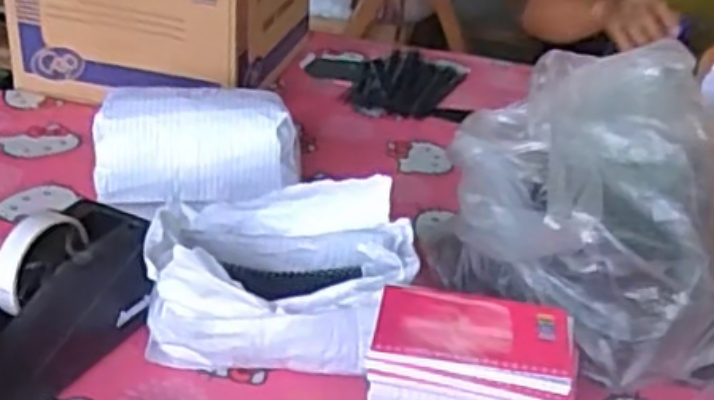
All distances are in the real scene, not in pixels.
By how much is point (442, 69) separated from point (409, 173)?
0.323m

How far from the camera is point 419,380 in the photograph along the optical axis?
2.020ft

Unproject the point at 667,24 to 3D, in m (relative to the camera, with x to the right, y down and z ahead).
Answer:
(0.395, -0.224, 1.200)

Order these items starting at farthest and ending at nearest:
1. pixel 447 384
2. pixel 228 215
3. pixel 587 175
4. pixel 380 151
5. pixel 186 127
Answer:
pixel 380 151
pixel 186 127
pixel 228 215
pixel 587 175
pixel 447 384

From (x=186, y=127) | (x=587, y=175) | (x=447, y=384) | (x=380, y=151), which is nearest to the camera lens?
(x=447, y=384)

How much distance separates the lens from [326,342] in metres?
0.719

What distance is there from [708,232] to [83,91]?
2.605 ft

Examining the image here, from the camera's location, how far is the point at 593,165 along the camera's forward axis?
27.38 inches

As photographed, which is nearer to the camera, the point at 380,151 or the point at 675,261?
the point at 675,261

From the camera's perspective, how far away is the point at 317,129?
116.8 centimetres

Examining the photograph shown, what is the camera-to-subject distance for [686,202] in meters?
0.716

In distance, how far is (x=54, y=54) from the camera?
1166mm

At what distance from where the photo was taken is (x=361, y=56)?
137.2 cm

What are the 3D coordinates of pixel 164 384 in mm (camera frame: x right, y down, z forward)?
(-149, 143, 731)

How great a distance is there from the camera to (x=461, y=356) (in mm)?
617

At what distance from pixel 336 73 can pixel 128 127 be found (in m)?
0.457

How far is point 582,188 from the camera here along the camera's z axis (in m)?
0.668

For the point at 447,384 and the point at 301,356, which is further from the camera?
the point at 301,356

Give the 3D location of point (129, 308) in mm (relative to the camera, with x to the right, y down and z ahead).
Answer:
(-181, 87, 755)

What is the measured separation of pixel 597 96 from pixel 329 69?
60.4 cm

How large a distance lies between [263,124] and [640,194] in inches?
14.86

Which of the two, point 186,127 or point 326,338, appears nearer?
point 326,338

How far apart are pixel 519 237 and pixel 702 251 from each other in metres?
0.137
